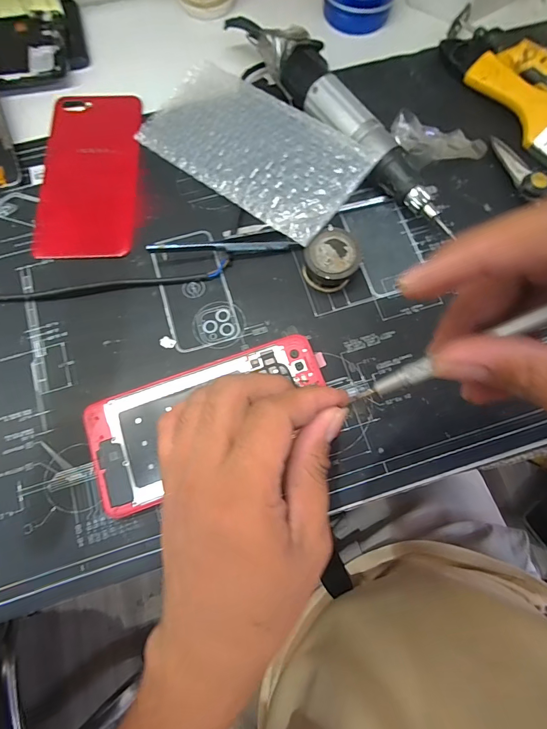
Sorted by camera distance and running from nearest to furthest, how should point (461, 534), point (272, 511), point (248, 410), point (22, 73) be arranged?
point (272, 511) → point (248, 410) → point (22, 73) → point (461, 534)

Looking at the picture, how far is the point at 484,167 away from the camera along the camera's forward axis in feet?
0.977

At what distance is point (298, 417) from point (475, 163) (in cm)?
26.9

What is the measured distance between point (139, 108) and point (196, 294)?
0.579 ft

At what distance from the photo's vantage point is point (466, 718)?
21.4 cm

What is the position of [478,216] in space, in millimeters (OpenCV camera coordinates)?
(160, -116, 294)

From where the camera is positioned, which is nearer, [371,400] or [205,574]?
[205,574]

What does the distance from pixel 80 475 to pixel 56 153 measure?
25.1 cm

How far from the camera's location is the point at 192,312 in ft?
0.881

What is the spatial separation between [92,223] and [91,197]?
0.078 ft

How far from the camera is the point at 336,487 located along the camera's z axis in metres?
0.237

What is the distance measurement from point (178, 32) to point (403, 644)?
21.21 inches

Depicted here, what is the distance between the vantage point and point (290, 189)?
0.855 feet

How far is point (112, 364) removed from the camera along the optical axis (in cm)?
25.7

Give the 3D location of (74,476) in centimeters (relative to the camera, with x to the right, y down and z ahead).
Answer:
(-12.6, 7.1, 23.8)

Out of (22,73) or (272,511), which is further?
(22,73)

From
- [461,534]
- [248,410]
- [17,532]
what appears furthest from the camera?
[461,534]

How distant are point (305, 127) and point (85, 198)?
17.4 centimetres

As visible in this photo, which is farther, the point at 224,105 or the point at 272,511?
the point at 224,105

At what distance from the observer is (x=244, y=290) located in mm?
274

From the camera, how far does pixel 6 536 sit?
228mm

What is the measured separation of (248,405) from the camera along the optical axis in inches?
6.93

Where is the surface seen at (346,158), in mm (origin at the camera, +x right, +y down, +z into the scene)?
(51, -144, 262)
